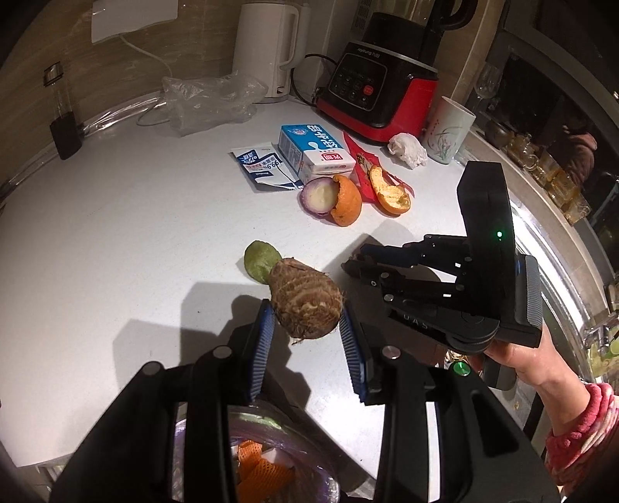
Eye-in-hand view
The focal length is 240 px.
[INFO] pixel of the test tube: not in this picture
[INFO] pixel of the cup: (x=448, y=128)
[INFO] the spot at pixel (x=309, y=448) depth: 0.133m
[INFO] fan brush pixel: no fan brush in this image
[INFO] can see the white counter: yes
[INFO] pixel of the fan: fan not visible
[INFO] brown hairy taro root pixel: (x=305, y=304)
